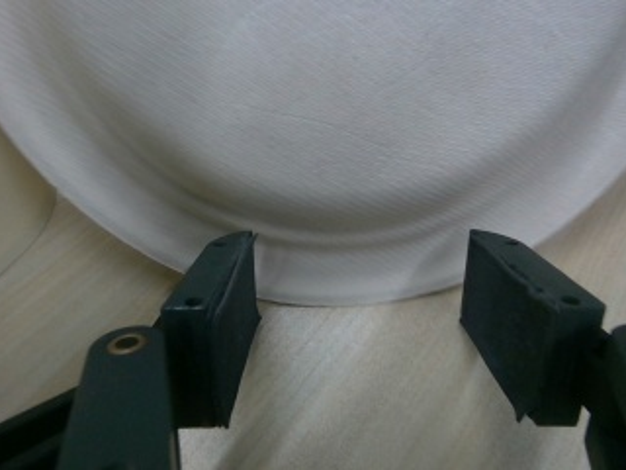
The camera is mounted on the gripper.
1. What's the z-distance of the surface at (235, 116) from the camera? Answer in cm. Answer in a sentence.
Looking through the camera, the surface at (235, 116) is about 10.4 cm away.
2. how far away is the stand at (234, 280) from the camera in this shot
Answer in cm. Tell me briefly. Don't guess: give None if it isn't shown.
None
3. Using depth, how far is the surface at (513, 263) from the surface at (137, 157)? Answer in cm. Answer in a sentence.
A straight line from the surface at (513, 263) to the surface at (137, 157) would be 8.2 cm long.
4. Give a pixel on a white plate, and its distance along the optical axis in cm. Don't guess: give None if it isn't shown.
(325, 126), 9.2 cm
